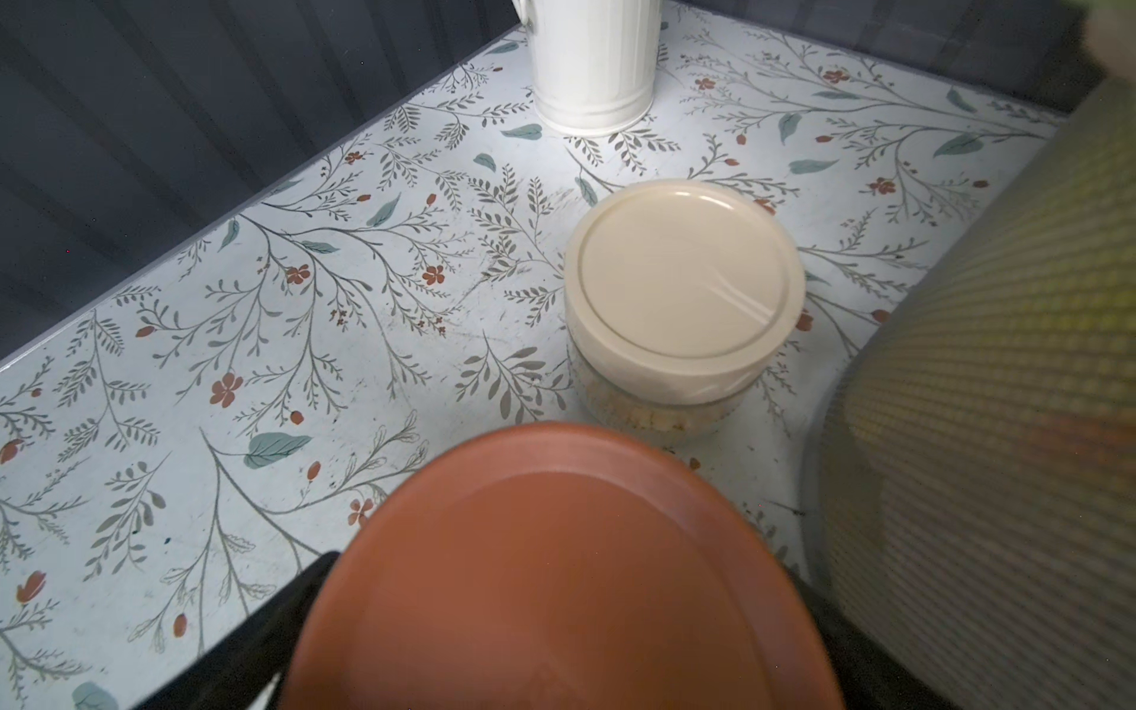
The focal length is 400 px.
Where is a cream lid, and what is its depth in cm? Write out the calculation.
Location: (684, 274)
Edges: (565, 292), (804, 292)
Size in the image = 804 - 565 = 239 px
True size ≈ 7.5 cm
Distance = focal length · true size / size in the image = 400 · 7.5 / 239 = 12.6 cm
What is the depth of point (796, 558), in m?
0.154
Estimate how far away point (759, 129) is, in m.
0.271
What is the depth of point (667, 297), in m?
0.128
